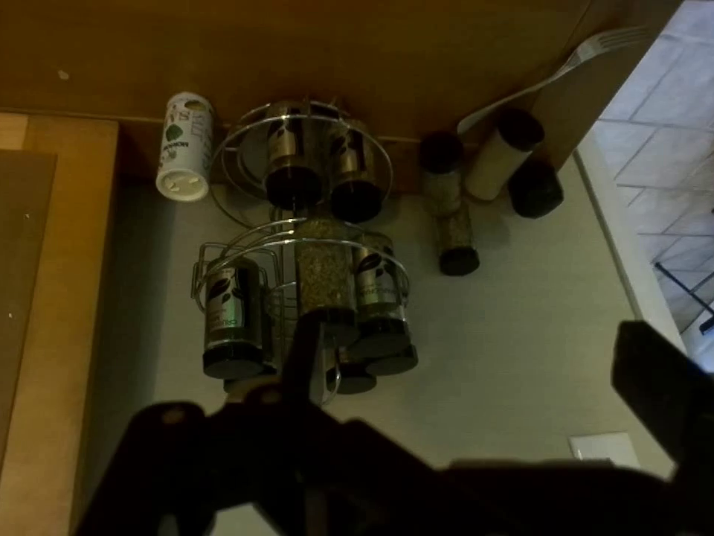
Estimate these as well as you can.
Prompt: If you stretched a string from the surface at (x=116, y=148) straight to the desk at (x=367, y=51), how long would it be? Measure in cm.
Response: 23.4

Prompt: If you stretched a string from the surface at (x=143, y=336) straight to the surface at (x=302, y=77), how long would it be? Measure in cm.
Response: 27.5

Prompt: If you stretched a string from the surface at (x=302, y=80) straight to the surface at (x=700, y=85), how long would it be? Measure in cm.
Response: 164.9

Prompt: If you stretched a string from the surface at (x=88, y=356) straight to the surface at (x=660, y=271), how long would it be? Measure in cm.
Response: 271.5

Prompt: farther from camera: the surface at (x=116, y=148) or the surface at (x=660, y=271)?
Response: surface at (x=660, y=271)

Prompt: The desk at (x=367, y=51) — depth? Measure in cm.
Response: 45.4

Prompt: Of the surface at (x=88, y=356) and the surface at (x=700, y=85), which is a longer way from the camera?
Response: surface at (x=700, y=85)

